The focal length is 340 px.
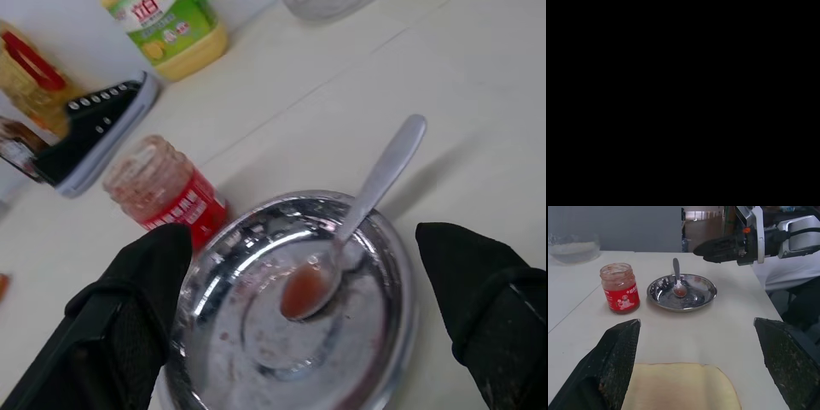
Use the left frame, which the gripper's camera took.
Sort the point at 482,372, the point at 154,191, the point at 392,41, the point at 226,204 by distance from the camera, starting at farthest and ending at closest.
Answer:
the point at 392,41 → the point at 226,204 → the point at 154,191 → the point at 482,372

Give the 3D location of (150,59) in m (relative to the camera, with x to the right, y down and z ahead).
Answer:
(-0.204, -0.250, 0.575)

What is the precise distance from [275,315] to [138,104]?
1.619ft

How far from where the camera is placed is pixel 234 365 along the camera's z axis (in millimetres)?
179

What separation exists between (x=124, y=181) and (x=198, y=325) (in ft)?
0.335

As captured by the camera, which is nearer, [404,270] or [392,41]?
[404,270]

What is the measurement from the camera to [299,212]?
203 mm

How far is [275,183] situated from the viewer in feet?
0.879

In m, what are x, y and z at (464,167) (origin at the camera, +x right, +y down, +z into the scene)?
(0.110, -0.021, 0.189)

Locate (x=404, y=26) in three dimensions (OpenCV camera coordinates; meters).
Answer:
(0.136, -0.180, 0.336)

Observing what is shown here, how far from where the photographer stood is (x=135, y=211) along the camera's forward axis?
21.9cm

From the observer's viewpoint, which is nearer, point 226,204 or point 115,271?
point 115,271

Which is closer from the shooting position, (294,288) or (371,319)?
(371,319)

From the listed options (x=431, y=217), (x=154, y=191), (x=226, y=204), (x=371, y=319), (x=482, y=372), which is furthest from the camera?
(x=226, y=204)

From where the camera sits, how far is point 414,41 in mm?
306

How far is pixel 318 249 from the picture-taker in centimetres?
18.8

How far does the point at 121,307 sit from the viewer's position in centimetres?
6.3

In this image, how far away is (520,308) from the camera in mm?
60

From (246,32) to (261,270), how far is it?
51.4 cm

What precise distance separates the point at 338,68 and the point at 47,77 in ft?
1.597

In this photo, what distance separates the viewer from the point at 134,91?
0.564 m

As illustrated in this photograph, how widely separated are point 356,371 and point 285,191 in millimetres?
143

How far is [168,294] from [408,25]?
14.12 inches
